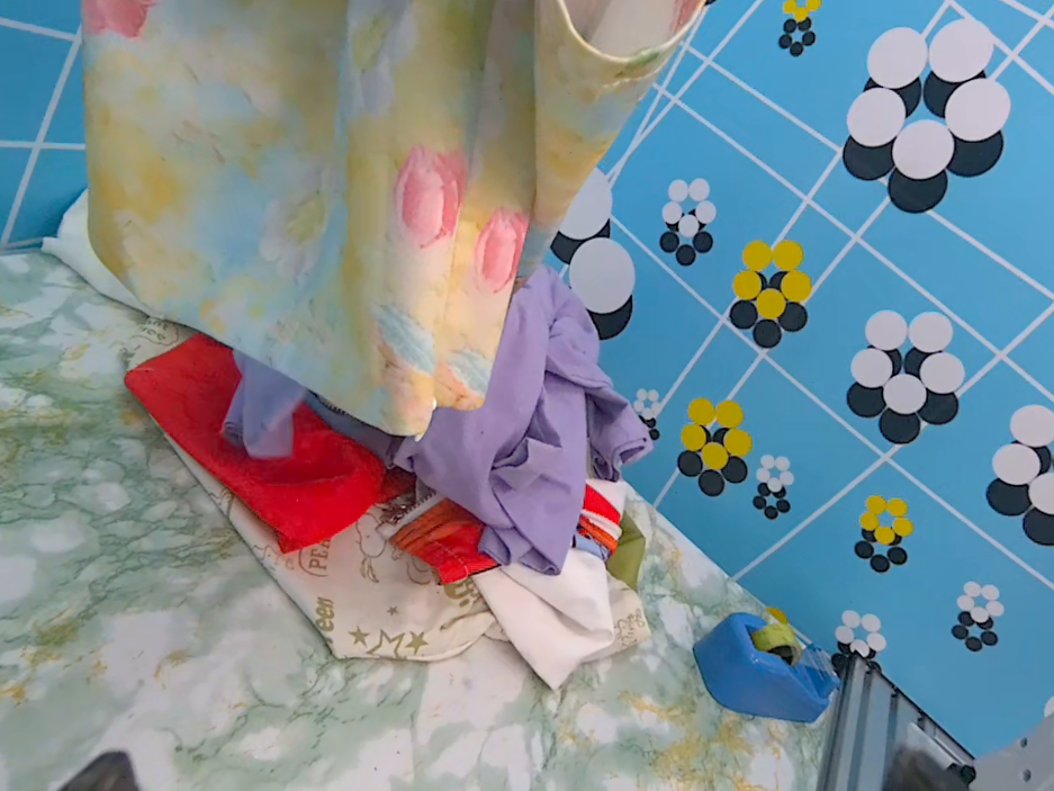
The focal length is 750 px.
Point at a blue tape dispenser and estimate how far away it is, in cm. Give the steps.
Location: (765, 665)
Opposite edges: (709, 633), (823, 711)
Size in the image = sqrt((823 - 709)^2 + (711 - 633)^2) = 138 px
True size ≈ 11.9 cm
Depth = focal length * true size / size in the image = 750 * 11.9 / 138 = 64.7 cm
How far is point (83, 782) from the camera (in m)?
0.087
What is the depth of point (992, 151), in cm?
64.0
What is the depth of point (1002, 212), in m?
0.645
